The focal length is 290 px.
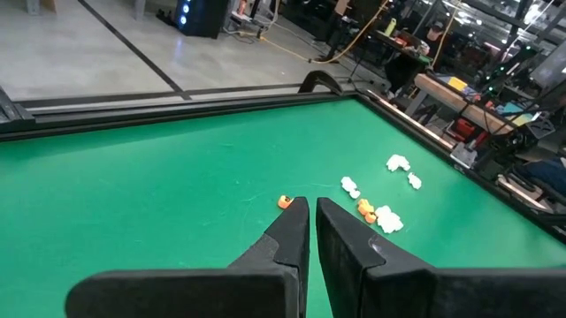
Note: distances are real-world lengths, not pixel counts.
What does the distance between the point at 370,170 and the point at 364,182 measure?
0.048 m

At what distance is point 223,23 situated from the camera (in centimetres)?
305.0

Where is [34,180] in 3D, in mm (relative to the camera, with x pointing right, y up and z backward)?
(-203, -15, -230)

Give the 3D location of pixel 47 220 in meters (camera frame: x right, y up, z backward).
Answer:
(-0.177, -0.043, -0.210)

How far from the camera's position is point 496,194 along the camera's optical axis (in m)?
0.626

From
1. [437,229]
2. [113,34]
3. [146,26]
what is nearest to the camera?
[437,229]

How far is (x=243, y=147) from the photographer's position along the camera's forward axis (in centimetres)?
38.6

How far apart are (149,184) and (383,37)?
3.185 m

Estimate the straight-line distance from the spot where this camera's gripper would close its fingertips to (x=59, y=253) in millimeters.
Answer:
193

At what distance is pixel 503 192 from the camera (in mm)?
624

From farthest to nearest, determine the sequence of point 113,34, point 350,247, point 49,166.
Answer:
point 113,34, point 49,166, point 350,247

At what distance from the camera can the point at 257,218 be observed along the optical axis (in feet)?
0.977

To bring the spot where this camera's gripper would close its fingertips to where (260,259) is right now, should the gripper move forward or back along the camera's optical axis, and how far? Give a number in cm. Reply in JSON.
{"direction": "back", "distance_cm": 4.7}

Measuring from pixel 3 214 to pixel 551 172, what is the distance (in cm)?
206.3

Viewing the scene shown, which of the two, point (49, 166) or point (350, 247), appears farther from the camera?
point (49, 166)

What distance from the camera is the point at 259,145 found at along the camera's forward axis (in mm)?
405

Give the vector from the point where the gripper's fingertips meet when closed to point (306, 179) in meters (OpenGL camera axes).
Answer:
(0.018, -0.005, -0.277)

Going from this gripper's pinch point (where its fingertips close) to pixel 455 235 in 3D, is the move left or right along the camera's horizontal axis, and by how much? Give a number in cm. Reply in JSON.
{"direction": "right", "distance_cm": 24.9}

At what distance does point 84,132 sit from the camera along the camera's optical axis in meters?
0.290

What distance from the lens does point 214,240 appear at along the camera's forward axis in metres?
0.255

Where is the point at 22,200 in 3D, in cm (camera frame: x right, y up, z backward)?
(-19.9, -2.9, -21.4)

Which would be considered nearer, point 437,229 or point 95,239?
point 95,239

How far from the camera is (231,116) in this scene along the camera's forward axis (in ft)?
1.430

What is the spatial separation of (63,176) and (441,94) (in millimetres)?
1999

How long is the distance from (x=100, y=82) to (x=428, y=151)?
1.749 meters

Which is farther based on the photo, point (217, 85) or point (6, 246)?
point (217, 85)

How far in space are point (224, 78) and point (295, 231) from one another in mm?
2469
